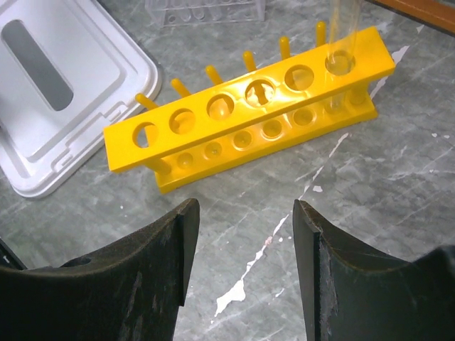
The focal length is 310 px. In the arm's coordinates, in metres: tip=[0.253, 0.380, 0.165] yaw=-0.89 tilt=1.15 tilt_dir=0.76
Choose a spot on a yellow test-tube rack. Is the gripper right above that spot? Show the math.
Yellow test-tube rack: at (267, 110)
Where the gripper would land: (281, 230)
Offset right in the image ~ 0.003 m
Offset up in the image ~ 0.081 m
Image right, in the arm's axes = (cos(yaw), sin(yaw)) = (cos(-0.89), sin(-0.89)) = (0.629, -0.777)
Image up, in the arm's axes = (-sin(yaw), cos(yaw)) = (0.777, 0.629)
Move = offset right * image right + offset up * image up = 0.003 * (0.629, -0.777) + 0.081 * (0.777, 0.629) = (0.065, 0.049) m
Target = tip + move = (0.253, 0.380) + (0.065, 0.049) = (0.318, 0.429) m
Length of the move = sqrt(0.065**2 + 0.049**2) = 0.081 m
Lined up (within 0.02 m)? 0.081 >= 0.02, so no
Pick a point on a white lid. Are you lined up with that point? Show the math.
White lid: at (51, 67)
Where the gripper would land: (281, 230)
Offset right in the image ~ -0.275 m
Offset up in the image ~ 0.199 m
Image right, in the arm's axes = (cos(yaw), sin(yaw)) = (cos(-0.89), sin(-0.89)) = (0.629, -0.777)
Image up, in the arm's axes = (-sin(yaw), cos(yaw)) = (0.777, 0.629)
Move = offset right * image right + offset up * image up = -0.275 * (0.629, -0.777) + 0.199 * (0.777, 0.629) = (-0.018, 0.339) m
Target = tip + move = (0.253, 0.380) + (-0.018, 0.339) = (0.235, 0.719) m
Length of the move = sqrt((-0.018)**2 + 0.339**2) = 0.339 m
Lined up (within 0.02 m)? 0.339 >= 0.02, so no
